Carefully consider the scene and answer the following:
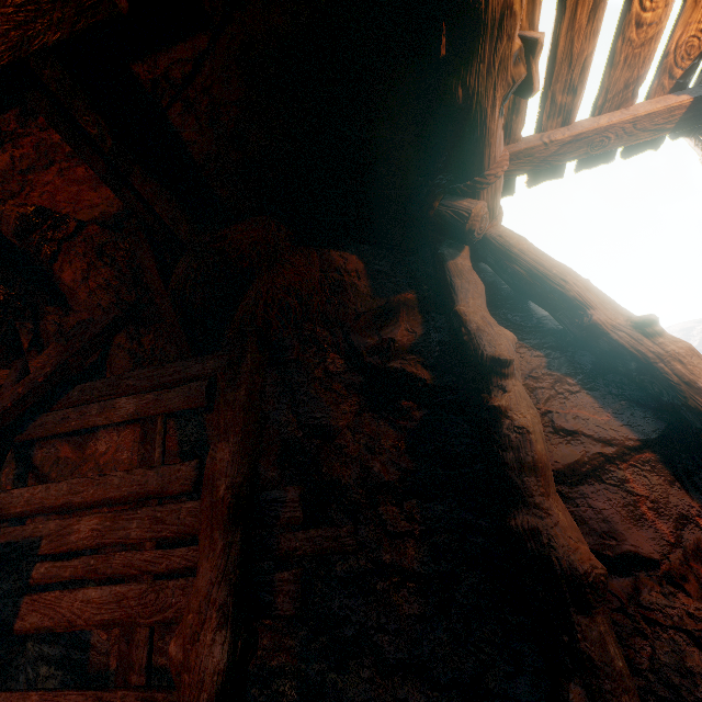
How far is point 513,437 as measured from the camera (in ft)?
7.43

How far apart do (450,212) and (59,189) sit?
10.6 feet

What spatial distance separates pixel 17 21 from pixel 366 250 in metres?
2.63

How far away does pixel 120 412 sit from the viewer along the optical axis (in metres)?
3.22

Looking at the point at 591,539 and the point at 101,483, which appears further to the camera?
the point at 101,483

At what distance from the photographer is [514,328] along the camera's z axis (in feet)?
10.2

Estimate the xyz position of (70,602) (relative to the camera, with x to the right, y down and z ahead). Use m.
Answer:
(-1.97, 1.77, 2.46)

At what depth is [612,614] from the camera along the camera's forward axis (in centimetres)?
203

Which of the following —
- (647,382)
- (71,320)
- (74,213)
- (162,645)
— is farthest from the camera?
(71,320)

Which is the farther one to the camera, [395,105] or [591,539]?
[395,105]

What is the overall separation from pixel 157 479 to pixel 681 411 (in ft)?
12.2

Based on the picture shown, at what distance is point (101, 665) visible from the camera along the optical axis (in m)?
2.81

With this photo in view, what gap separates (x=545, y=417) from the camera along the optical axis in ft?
8.41

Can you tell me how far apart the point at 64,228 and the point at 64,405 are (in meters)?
1.68

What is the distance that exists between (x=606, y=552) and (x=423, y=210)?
2.77 meters

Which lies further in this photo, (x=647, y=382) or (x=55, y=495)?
(x=55, y=495)

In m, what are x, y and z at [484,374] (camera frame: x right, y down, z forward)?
(0.98, 0.17, 2.57)

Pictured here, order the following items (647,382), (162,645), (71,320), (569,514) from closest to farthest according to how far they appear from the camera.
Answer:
(569,514)
(647,382)
(162,645)
(71,320)

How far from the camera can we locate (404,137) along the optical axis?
2693 mm

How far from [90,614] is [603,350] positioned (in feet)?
13.2

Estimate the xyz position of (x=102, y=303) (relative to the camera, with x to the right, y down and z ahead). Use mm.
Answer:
(-2459, -472, 3475)

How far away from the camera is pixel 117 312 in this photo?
3398 mm

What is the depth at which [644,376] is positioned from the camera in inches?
93.6
